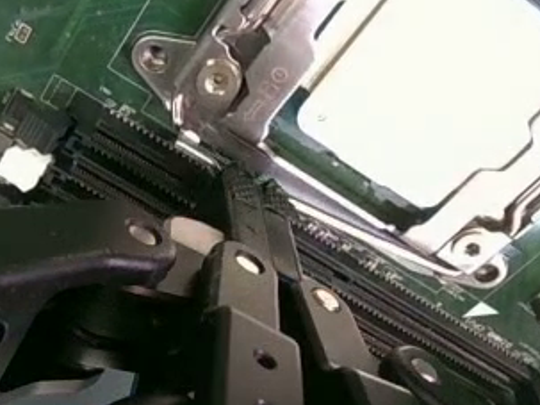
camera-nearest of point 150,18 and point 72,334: Point 72,334.
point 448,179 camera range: 15 cm.
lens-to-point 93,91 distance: 15 cm.
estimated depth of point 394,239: 17 cm.
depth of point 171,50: 14 cm.
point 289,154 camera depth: 16 cm.
